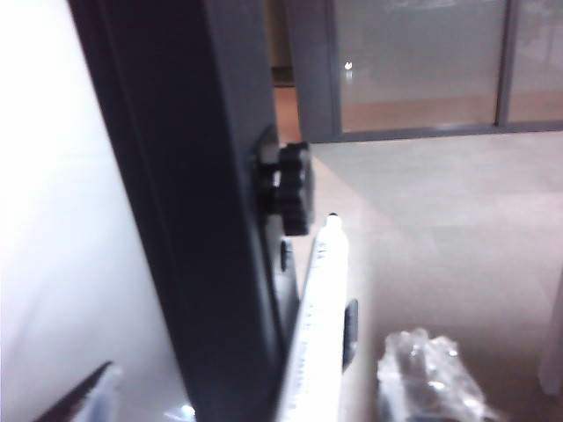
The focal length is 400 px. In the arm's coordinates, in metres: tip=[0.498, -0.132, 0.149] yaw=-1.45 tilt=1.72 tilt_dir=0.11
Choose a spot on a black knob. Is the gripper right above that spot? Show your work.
Black knob: pixel (287, 186)
Spot straight below the gripper: (249, 365)
Error right in the image ~ 0.014 m
Error up in the image ~ 0.012 m
Image right, in the arm's axes = (cos(yaw), sin(yaw)) = (cos(-1.45), sin(-1.45)) = (0.121, -0.993)
Image up, in the arm's axes = (-sin(yaw), cos(yaw)) = (0.993, 0.121)
Move = error right * image right + error up * image up = 0.014 * (0.121, -0.993) + 0.012 * (0.993, 0.121) = (0.014, -0.012) m
Target = tip + move = (0.498, -0.132) + (0.014, -0.012) = (0.512, -0.144) m
Length of the move = sqrt(0.014**2 + (-0.012)**2) = 0.018 m
Lined up (within 0.02 m)? 0.018 < 0.02, so yes
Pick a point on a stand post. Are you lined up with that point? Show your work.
Stand post: pixel (203, 220)
Spot straight below the gripper: (249, 365)
Error right in the image ~ -0.005 m
Error up in the image ~ 0.007 m
Image right, in the arm's axes = (cos(yaw), sin(yaw)) = (cos(-1.45), sin(-1.45)) = (0.121, -0.993)
Image up, in the arm's axes = (-sin(yaw), cos(yaw)) = (0.993, 0.121)
Move = error right * image right + error up * image up = -0.005 * (0.121, -0.993) + 0.007 * (0.993, 0.121) = (0.006, 0.006) m
Target = tip + move = (0.498, -0.132) + (0.006, 0.006) = (0.504, -0.126) m
Length of the move = sqrt(0.006**2 + 0.006**2) = 0.008 m
Lined up (within 0.02 m)? 0.008 < 0.02, so yes
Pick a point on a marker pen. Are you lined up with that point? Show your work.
Marker pen: pixel (318, 316)
Spot straight below the gripper: (249, 365)
Error right in the image ~ 0.018 m
Error up in the image ~ 0.023 m
Image right, in the arm's axes = (cos(yaw), sin(yaw)) = (cos(-1.45), sin(-1.45)) = (0.121, -0.993)
Image up, in the arm's axes = (-sin(yaw), cos(yaw)) = (0.993, 0.121)
Move = error right * image right + error up * image up = 0.018 * (0.121, -0.993) + 0.023 * (0.993, 0.121) = (0.025, -0.015) m
Target = tip + move = (0.498, -0.132) + (0.025, -0.015) = (0.523, -0.147) m
Length of the move = sqrt(0.025**2 + (-0.015)**2) = 0.029 m
Lined up (within 0.02 m)? 0.029 >= 0.02, so no
